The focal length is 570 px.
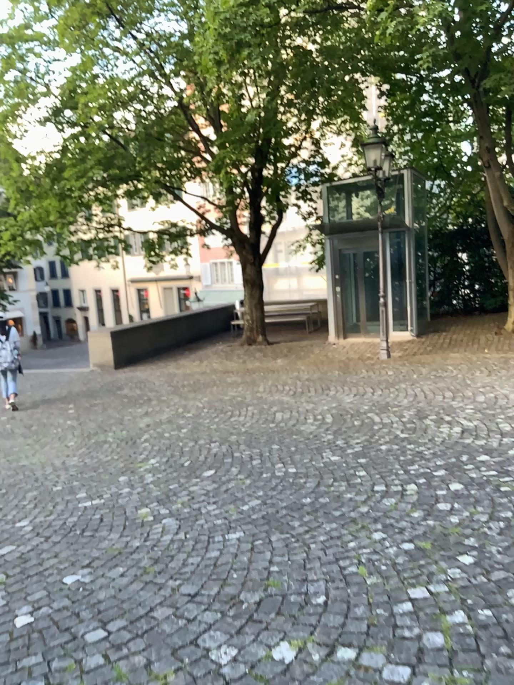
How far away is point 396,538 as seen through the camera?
2.87m

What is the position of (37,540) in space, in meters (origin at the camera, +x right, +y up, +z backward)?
(-1.32, -1.25, -3.48)

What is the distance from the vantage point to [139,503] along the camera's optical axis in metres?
3.92

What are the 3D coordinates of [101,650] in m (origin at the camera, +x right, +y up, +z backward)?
(-0.60, -1.23, -2.24)

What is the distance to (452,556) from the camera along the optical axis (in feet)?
8.59

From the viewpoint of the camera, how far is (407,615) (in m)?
2.21

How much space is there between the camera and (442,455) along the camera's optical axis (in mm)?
4062

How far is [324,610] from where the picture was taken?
2318 mm

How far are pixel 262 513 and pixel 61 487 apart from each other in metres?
1.89

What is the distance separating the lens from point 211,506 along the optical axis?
145 inches

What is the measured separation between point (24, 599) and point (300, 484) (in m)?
1.81

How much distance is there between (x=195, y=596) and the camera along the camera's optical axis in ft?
8.40

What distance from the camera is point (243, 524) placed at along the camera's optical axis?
3.31m

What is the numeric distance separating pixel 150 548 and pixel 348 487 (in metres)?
1.30

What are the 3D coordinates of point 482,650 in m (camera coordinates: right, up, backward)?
(0.78, -1.09, -1.98)
